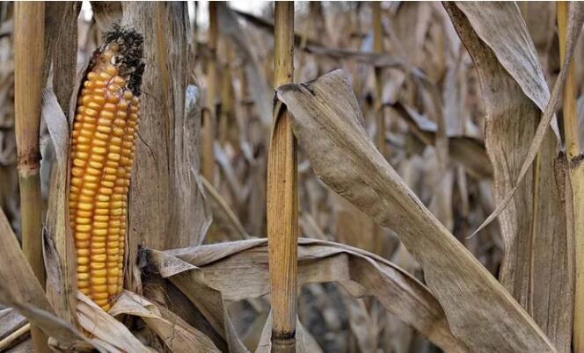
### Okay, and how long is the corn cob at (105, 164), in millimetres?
around 190 mm

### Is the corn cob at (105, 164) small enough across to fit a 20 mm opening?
no

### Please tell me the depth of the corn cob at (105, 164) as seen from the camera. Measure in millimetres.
around 643 mm

